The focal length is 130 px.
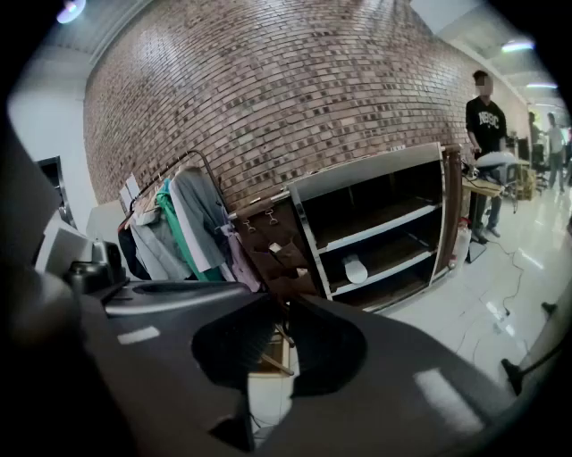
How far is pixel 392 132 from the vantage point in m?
0.765

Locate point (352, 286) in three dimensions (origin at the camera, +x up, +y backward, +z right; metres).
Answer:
(-0.324, -0.664, 0.359)

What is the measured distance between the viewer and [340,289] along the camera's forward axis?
0.670 meters

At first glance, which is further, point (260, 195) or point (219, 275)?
point (260, 195)

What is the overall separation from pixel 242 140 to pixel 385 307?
1518mm

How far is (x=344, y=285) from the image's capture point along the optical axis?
67.8cm

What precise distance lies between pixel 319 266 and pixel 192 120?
4.490 ft

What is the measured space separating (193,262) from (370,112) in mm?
1581

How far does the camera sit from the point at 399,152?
39.4 cm

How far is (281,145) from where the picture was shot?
0.861 meters

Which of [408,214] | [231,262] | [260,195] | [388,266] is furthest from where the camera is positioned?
[260,195]

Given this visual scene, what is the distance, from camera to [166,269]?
2.810 ft

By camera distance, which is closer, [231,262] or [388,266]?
[388,266]

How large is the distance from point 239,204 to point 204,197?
1.067 ft

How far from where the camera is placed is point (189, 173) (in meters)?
0.651

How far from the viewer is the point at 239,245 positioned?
30.92 inches

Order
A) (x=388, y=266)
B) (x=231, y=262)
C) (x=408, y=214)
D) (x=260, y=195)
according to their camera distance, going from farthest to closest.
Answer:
(x=260, y=195) > (x=231, y=262) > (x=388, y=266) > (x=408, y=214)

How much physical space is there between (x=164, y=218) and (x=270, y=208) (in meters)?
1.043

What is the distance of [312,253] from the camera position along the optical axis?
56.0 centimetres

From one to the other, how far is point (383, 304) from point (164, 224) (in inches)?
69.38

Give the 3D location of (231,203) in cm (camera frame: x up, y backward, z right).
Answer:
(18.4, -102.5, -44.5)

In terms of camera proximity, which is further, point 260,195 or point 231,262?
point 260,195

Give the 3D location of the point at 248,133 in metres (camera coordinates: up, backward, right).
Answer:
(0.667, -0.831, -0.276)
